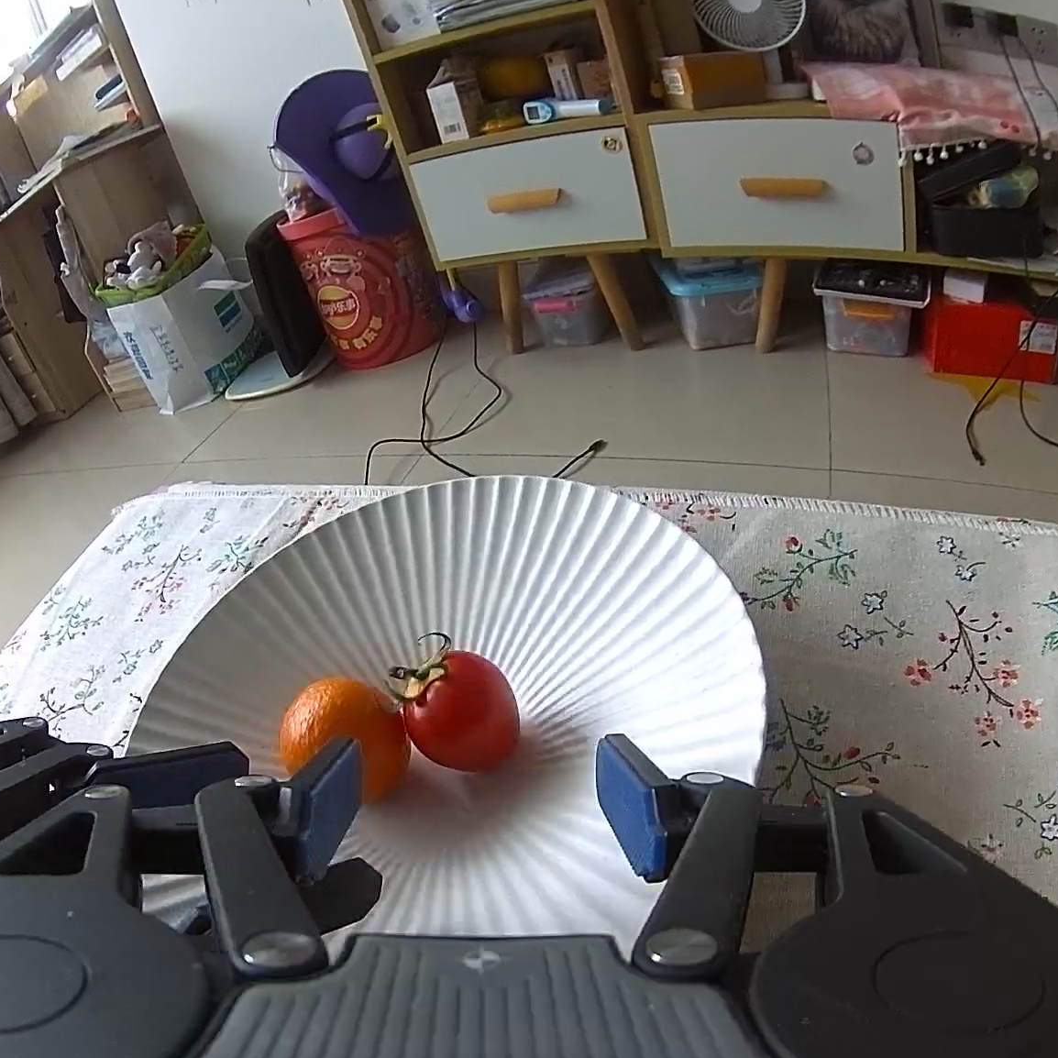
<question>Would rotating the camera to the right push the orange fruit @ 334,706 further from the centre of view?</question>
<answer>yes</answer>
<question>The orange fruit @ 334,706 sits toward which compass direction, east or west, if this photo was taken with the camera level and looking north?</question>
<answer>west</answer>
